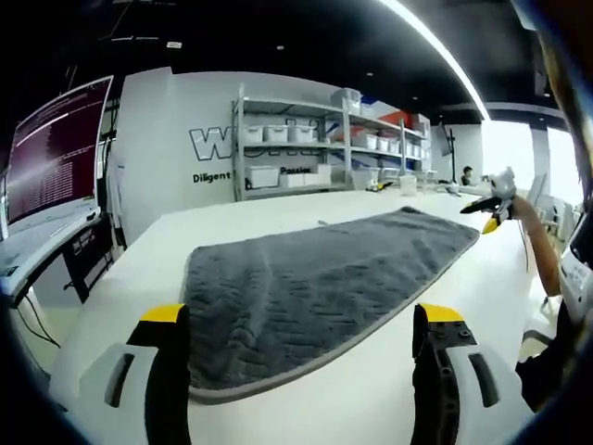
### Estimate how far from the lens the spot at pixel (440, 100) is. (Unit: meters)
3.06 m

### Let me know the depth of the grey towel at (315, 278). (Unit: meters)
0.27 m

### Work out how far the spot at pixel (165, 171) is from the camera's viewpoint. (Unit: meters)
2.09 m

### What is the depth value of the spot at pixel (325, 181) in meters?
2.84 m

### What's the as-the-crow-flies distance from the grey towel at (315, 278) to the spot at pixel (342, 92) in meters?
3.28 m

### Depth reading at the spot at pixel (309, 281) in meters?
0.26 m

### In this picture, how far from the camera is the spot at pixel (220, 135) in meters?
2.40 m

